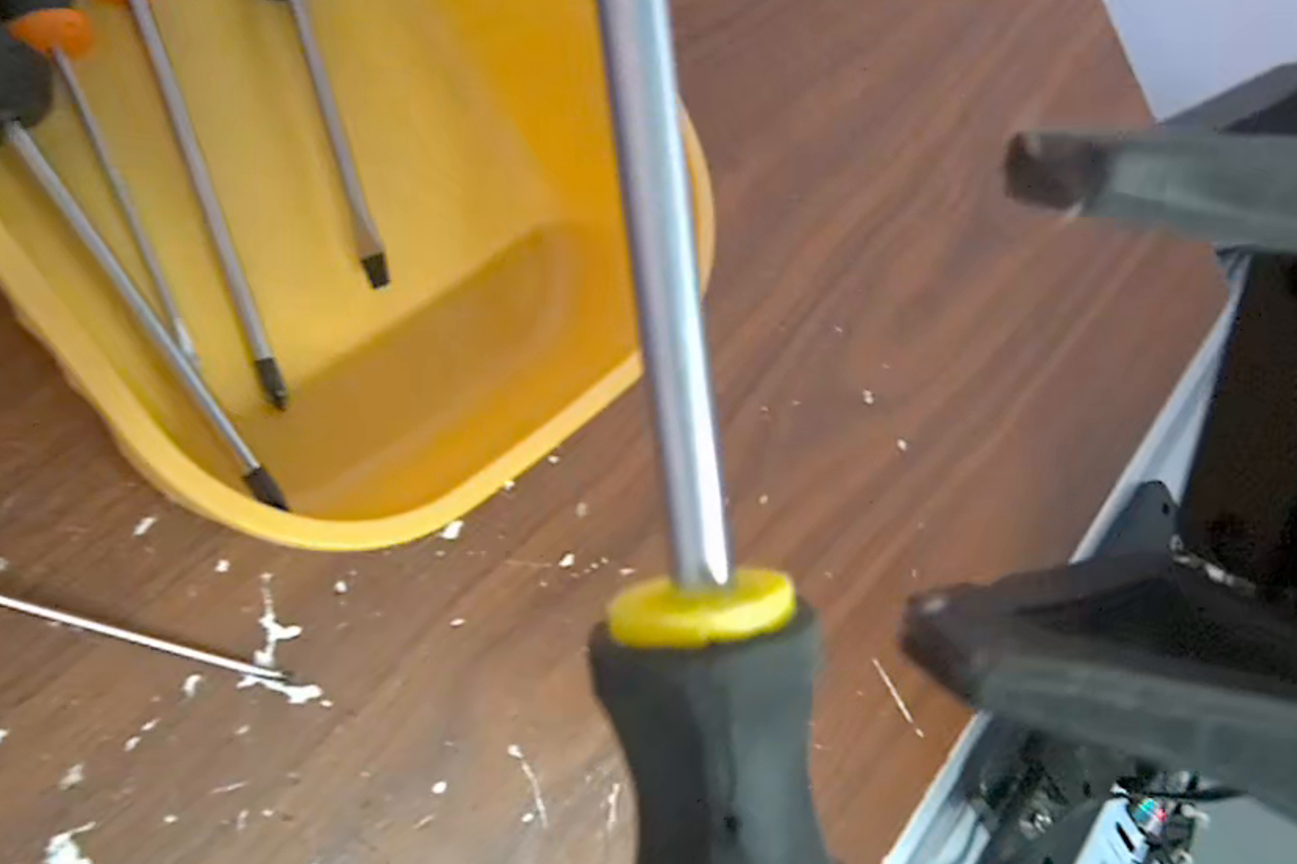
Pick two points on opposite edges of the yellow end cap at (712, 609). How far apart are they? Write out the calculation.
Actual size ≈ 1.4 cm
Endpoints: (606, 621), (795, 600)
Size in the image = √((795 - 606)² + (621 - 600)²) = 190 px
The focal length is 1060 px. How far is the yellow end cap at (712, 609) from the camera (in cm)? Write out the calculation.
Distance = focal length · actual size / size in the image = 1060 · 1.4 / 190 = 7.8 cm
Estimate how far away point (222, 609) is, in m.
0.268
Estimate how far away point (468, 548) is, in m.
0.312
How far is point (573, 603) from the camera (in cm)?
33.1
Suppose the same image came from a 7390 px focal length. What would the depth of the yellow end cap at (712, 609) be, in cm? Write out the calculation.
Distance = focal length · actual size / size in the image = 7390 · 1.4 / 190 = 54.5 cm
